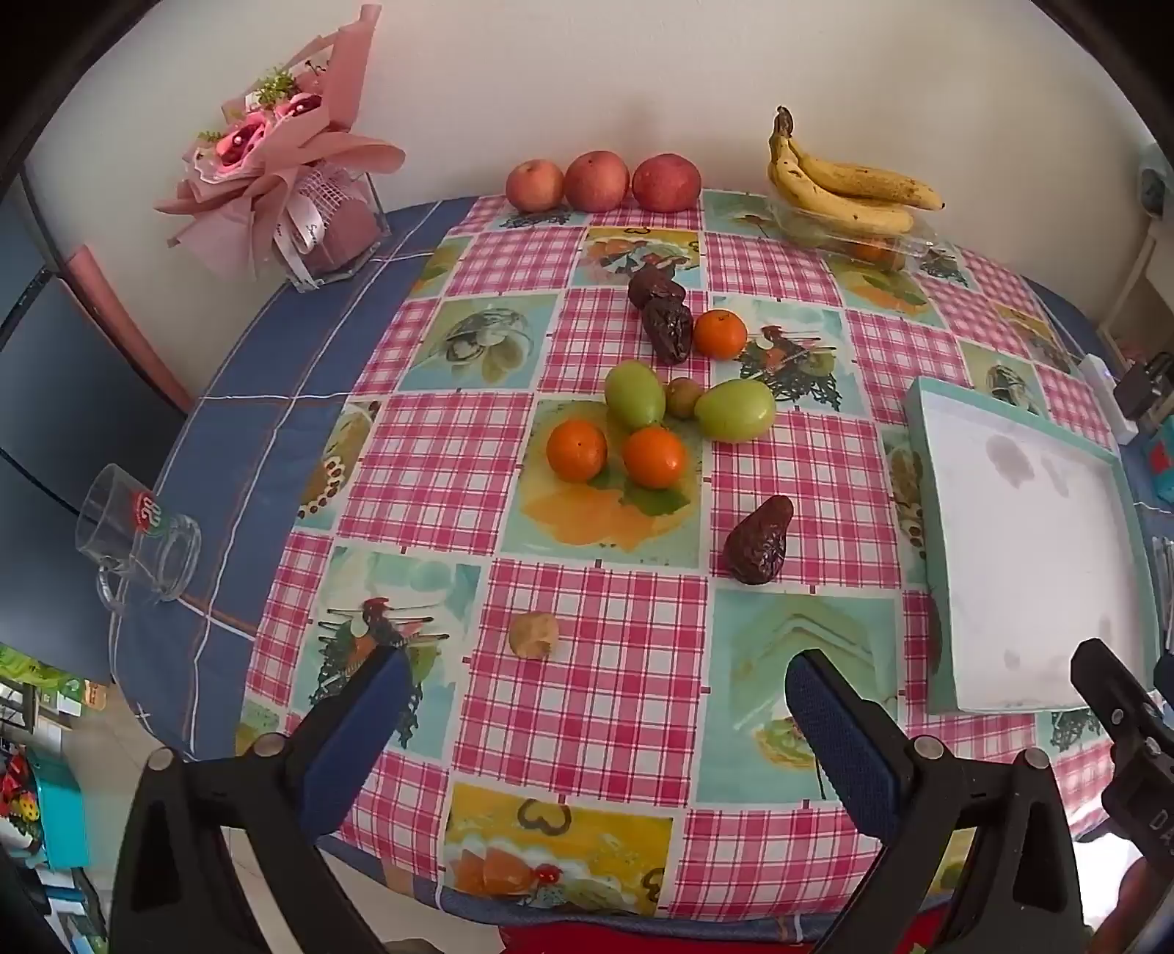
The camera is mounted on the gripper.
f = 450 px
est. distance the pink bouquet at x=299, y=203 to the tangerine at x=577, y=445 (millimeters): 410
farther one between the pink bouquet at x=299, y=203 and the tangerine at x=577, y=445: pink bouquet
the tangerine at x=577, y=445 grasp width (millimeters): 35
